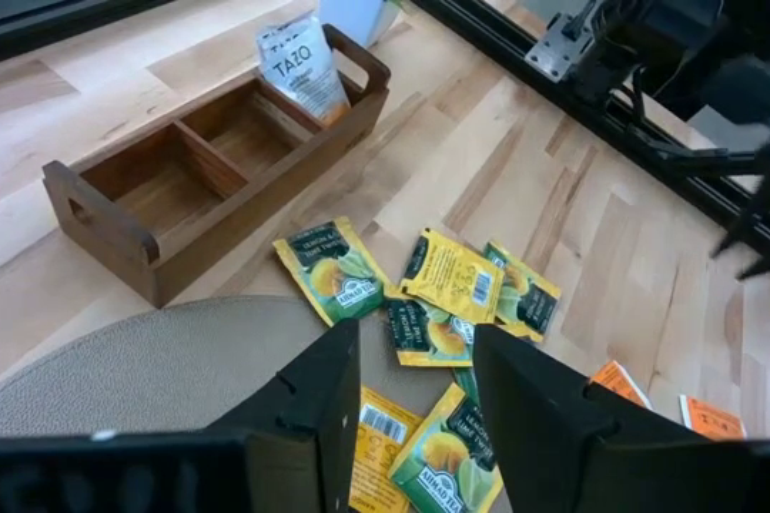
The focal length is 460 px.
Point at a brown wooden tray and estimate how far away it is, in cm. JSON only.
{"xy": [160, 201], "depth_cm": 30.2}
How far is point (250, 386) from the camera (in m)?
0.269
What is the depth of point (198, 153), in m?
0.294
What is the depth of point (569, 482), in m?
0.065
